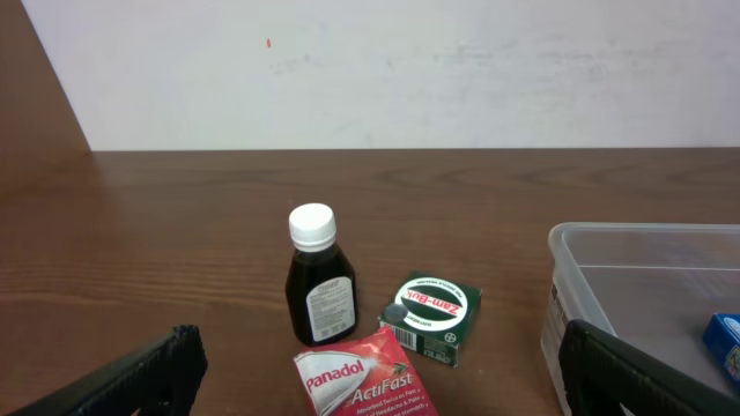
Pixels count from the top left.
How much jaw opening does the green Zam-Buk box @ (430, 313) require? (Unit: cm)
6.2 cm.
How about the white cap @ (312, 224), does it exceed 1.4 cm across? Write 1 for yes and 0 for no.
1
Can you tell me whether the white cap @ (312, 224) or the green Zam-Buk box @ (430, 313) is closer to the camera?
The white cap.
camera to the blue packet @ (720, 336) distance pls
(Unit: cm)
25.7 cm.
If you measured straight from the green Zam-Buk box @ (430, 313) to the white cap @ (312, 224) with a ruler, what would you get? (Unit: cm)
11.4 cm.
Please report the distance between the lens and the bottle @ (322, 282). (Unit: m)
0.257 m.
